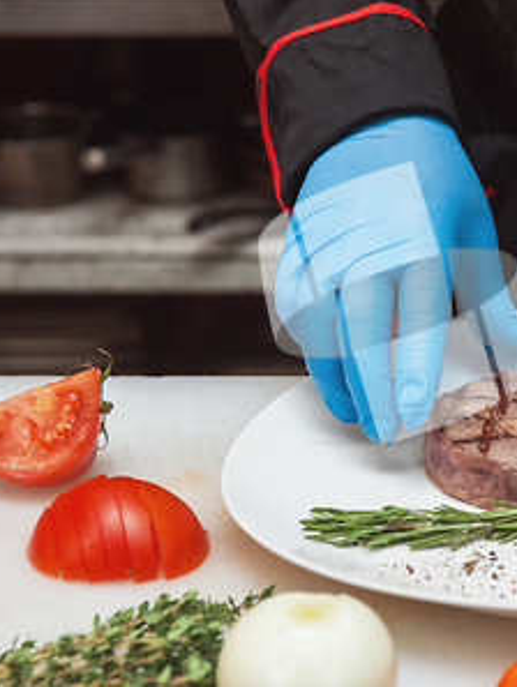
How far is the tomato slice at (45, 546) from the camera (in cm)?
67.6
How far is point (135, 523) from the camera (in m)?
0.667
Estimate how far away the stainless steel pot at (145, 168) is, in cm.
119.2
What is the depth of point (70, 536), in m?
0.670
